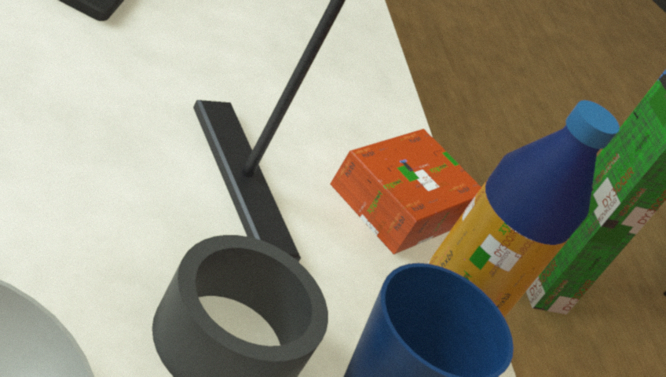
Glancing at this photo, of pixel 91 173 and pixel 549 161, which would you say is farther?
pixel 91 173

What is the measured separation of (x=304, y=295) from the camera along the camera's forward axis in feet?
2.248

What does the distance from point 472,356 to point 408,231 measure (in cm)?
13.8

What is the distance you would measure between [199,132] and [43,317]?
0.261m

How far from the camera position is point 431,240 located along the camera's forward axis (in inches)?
33.69

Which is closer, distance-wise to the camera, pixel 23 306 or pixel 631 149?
pixel 23 306

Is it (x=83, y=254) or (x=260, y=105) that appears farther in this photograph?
(x=260, y=105)

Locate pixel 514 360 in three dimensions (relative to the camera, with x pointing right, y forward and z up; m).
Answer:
(0.352, 2.125, -0.336)

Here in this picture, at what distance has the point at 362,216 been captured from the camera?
32.86 inches

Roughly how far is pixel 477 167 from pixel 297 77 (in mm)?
1861

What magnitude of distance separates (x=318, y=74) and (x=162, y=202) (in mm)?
252

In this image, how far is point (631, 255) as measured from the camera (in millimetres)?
2576

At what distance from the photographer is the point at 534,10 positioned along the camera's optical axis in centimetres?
332.4

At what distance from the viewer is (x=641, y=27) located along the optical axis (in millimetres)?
3590

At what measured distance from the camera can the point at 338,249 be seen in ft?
2.626

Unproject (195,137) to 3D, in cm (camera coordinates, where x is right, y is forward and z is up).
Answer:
(-10.4, 82.2, 3.8)

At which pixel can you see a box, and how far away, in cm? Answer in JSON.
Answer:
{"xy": [405, 188], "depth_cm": 82.3}

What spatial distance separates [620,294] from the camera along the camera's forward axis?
2440 mm
